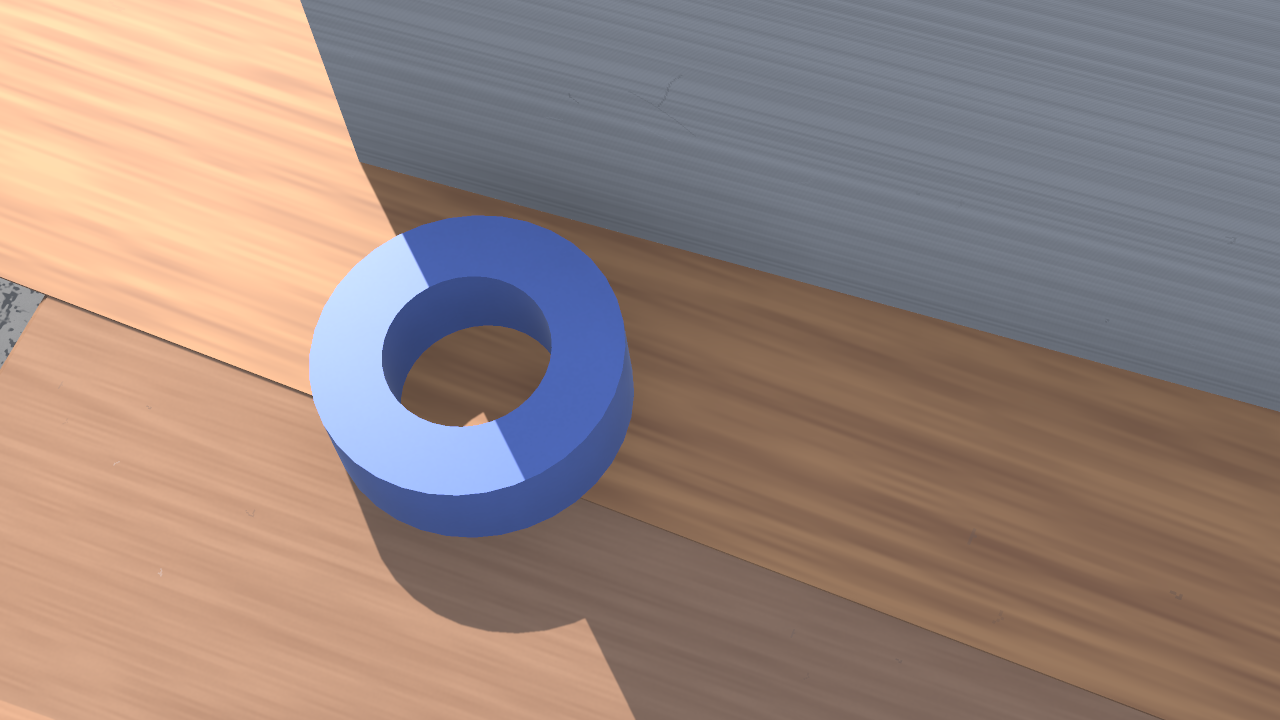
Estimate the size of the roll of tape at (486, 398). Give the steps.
Actual size ≈ 6.2 cm
Edges: (411, 230), (541, 521)
Apparent size = √((541 - 411)² + (521 - 230)²) = 319 px
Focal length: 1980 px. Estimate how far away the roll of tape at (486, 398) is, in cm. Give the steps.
Depth = focal length × actual size / apparent size = 1980 × 6.2 / 319 = 38.5 cm
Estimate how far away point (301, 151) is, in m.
0.418
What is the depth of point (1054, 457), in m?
0.370
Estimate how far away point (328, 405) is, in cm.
36.6
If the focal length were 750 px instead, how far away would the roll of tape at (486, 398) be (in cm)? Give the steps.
Depth = focal length × actual size / apparent size = 750 × 6.2 / 319 = 14.6 cm
